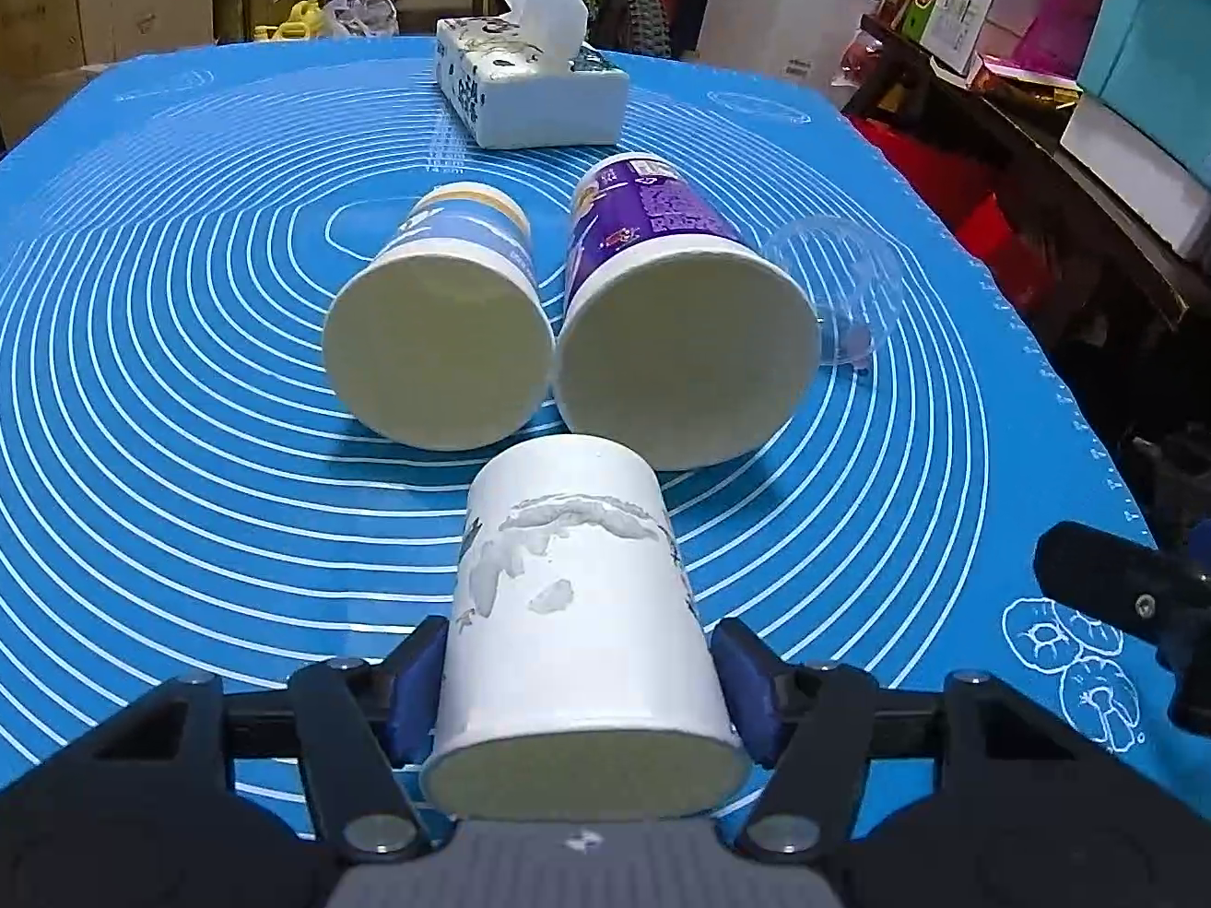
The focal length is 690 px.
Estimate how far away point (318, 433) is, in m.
0.218
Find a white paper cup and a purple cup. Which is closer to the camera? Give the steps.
White paper cup: at (576, 605), depth ~ 11.8 cm
Purple cup: at (677, 337), depth ~ 19.2 cm
Depths: 11.8 < 19.2
Closer: white paper cup
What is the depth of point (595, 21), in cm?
87.2
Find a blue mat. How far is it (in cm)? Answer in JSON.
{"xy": [78, 420], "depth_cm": 20.2}
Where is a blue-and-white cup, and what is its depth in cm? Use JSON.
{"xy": [438, 328], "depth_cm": 18.9}
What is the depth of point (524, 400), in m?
0.207
